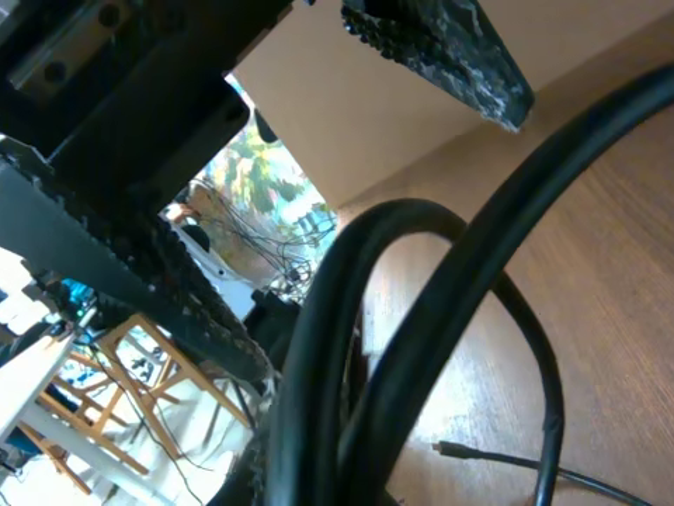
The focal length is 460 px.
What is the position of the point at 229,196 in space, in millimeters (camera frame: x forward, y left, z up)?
(2525, 605, 318)

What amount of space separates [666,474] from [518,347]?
0.149 metres

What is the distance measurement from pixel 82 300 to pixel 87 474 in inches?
40.02

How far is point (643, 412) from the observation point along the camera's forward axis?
1.080 ft

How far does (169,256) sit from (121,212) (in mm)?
21

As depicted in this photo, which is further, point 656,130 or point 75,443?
point 75,443

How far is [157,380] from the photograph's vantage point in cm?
223.4

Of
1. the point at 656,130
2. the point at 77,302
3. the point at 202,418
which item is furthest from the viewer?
the point at 202,418

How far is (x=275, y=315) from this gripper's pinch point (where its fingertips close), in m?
0.321

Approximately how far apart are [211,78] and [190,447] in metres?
2.165

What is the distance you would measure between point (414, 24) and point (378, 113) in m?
0.741

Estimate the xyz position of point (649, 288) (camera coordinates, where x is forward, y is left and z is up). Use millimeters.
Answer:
(401, -265, -31)

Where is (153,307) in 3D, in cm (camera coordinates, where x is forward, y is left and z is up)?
(11.2, 4.6, -1.4)

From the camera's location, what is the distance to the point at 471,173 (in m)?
0.732

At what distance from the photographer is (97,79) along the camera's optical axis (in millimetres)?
122

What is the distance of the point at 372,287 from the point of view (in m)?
0.651

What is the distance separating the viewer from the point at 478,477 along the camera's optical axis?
360 millimetres

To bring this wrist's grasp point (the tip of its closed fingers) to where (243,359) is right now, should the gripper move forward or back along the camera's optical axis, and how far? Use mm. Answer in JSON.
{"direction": "forward", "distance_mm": 27}

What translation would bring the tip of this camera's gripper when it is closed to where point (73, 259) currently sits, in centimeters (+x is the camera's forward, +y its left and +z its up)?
(1.2, 5.8, 3.3)

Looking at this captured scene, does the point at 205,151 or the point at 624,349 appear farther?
the point at 624,349

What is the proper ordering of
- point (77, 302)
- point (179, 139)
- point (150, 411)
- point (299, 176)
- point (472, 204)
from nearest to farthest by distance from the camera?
point (179, 139)
point (472, 204)
point (77, 302)
point (150, 411)
point (299, 176)

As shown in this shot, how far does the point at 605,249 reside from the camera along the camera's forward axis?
46.0 cm

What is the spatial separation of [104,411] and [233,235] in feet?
3.666

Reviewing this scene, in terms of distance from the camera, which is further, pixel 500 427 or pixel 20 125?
pixel 500 427

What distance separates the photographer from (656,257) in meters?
0.419

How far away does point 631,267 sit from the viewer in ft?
1.401

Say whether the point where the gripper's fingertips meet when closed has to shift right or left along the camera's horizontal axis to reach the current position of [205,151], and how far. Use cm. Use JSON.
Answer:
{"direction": "left", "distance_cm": 3.9}
